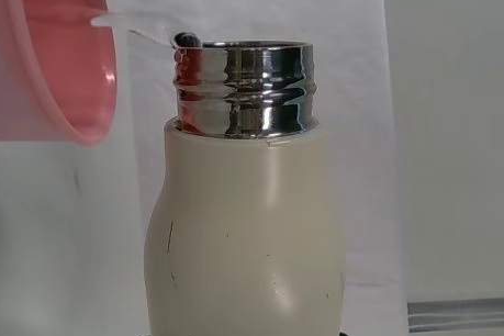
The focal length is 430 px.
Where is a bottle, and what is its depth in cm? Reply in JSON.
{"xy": [246, 248], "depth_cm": 12.6}
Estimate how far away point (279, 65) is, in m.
0.12
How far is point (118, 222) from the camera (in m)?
0.40
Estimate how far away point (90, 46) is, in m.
0.15
